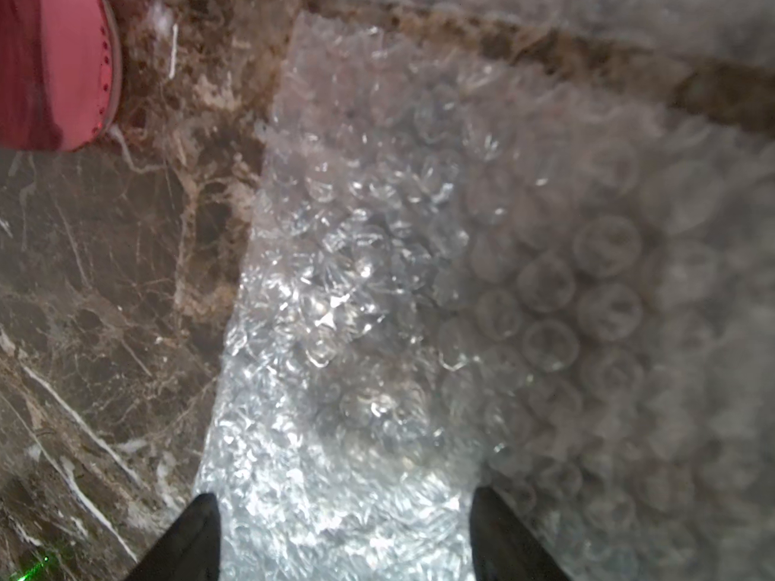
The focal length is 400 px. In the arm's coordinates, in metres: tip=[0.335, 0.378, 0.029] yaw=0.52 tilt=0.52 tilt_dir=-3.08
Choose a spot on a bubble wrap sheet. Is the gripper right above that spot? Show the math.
Bubble wrap sheet: at (578, 298)
Spot straight below the gripper: (373, 471)
Gap right in the picture: about 0.042 m
Gap up in the picture: about 0.051 m
Picture right, in the arm's axes = (cos(yaw), sin(yaw)) = (cos(0.52), sin(0.52)) = (0.868, 0.497)
Picture up, in the arm's axes = (-sin(yaw), cos(yaw)) = (-0.497, 0.868)
Move = gap right * picture right + gap up * picture up = 0.042 * (0.868, 0.497) + 0.051 * (-0.497, 0.868) = (0.011, 0.065) m
Target = tip + move = (0.335, 0.378) + (0.011, 0.065) = (0.346, 0.443) m
Distance to move = sqrt(0.011^2 + 0.065^2) = 0.066 m
Lined up (within 0.02 m)? 0.066 >= 0.02, so no
